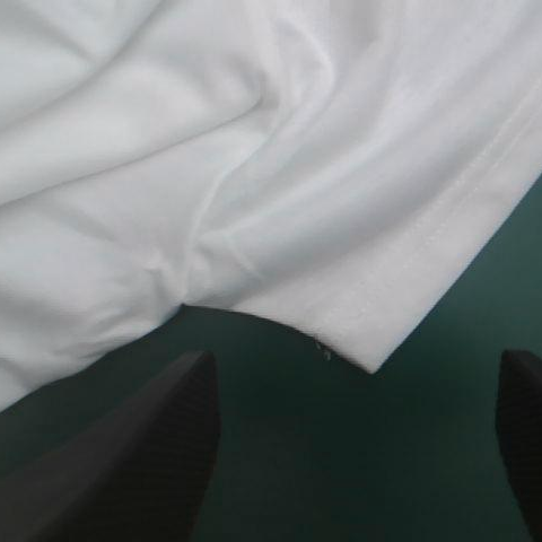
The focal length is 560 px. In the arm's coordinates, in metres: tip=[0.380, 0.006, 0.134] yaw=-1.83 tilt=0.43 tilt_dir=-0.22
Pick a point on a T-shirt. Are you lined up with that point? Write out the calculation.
T-shirt: at (302, 164)
Going straight down, the gripper lands at: (354, 358)
Offset right in the picture ≈ -0.017 m
Offset up in the picture ≈ 0.061 m
Picture right, in the arm's axes = (cos(yaw), sin(yaw)) = (cos(-1.83), sin(-1.83)) = (-0.256, -0.967)
Picture up, in the arm's axes = (-sin(yaw), cos(yaw)) = (0.967, -0.256)
Move = offset right · picture right + offset up · picture up = -0.017 · (-0.256, -0.967) + 0.061 · (0.967, -0.256) = (0.063, 0.001) m
New position = tip + move = (0.380, 0.006) + (0.063, 0.001) = (0.443, 0.007) m
Length of the move = √(0.063² + 0.001²) = 0.063 m
Lined up (within 0.02 m)? 0.063 ≥ 0.02, so no
